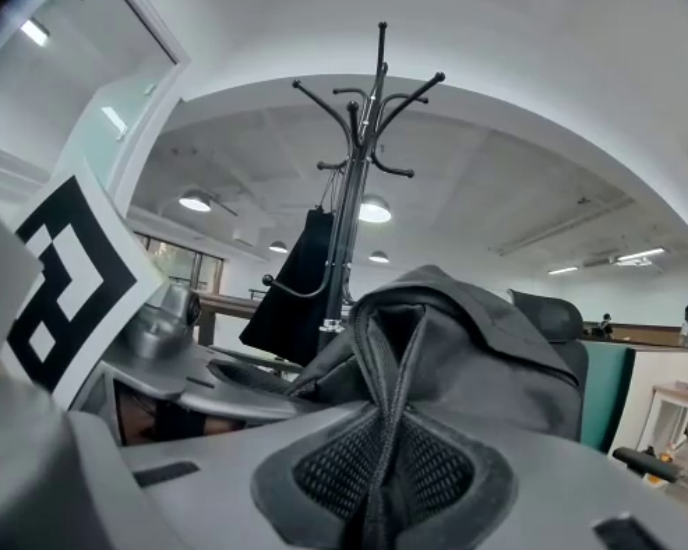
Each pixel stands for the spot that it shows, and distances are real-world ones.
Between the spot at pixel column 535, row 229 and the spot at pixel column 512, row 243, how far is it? 85 centimeters
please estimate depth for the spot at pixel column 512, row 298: 49 centimeters
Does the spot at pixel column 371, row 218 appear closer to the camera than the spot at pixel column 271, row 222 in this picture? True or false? True
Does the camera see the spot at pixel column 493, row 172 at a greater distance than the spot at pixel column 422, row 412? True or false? True
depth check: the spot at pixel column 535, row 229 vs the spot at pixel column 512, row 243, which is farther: The spot at pixel column 512, row 243
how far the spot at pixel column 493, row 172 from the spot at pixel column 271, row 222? 459 centimeters
